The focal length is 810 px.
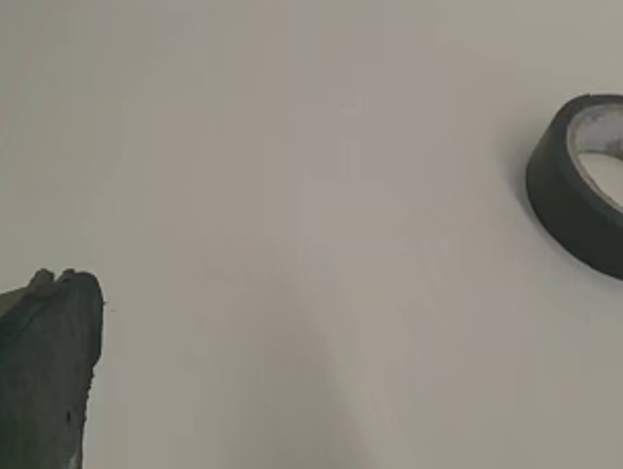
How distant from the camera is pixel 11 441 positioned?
2.76 inches

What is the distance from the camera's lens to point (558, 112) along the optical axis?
7.71 inches

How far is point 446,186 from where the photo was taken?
19.0 cm

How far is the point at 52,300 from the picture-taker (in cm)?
8.6

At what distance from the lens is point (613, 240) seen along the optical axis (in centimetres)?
17.8
